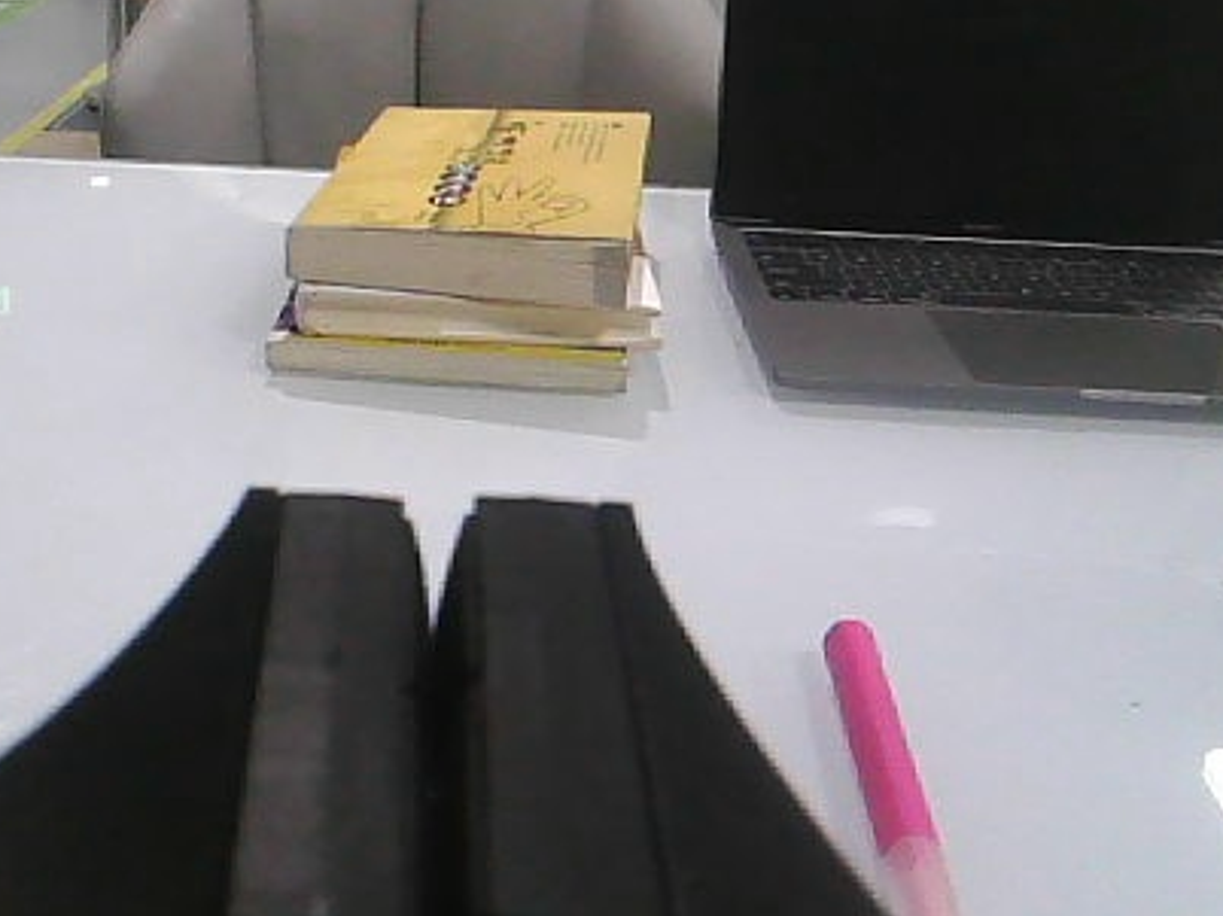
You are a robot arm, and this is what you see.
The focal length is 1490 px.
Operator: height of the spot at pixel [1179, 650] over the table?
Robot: 0.0 centimeters
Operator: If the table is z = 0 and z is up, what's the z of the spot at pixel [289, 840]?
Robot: 21.0 centimeters
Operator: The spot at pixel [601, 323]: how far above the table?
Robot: 2.8 centimeters
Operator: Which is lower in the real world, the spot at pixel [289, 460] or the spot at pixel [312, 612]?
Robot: the spot at pixel [289, 460]
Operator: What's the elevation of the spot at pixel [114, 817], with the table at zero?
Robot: 21.1 centimeters
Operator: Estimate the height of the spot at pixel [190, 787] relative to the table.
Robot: 21.1 centimeters
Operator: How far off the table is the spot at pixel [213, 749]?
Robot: 21.0 centimeters
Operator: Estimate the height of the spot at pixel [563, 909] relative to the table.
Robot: 21.0 centimeters
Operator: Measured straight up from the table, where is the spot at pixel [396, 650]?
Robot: 20.8 centimeters
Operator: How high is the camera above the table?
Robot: 26.4 centimeters
